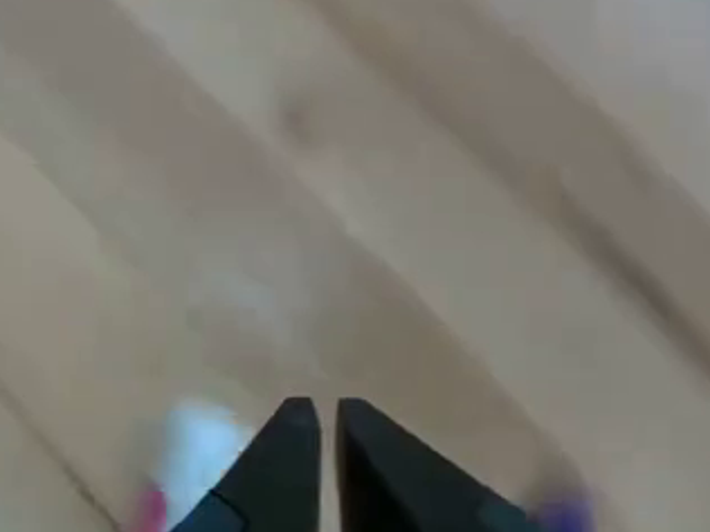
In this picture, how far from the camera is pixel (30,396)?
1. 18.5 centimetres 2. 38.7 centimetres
1. 18.5 centimetres
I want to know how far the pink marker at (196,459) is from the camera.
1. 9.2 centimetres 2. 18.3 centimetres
2. 18.3 centimetres
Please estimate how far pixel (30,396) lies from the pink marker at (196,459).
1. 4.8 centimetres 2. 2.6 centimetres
1. 4.8 centimetres
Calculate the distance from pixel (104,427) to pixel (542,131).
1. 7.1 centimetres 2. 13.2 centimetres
2. 13.2 centimetres
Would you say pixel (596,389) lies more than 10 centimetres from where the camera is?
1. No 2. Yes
2. Yes
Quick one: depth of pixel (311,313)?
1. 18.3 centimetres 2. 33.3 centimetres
1. 18.3 centimetres
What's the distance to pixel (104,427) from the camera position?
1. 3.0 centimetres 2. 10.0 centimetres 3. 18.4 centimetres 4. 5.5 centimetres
3. 18.4 centimetres
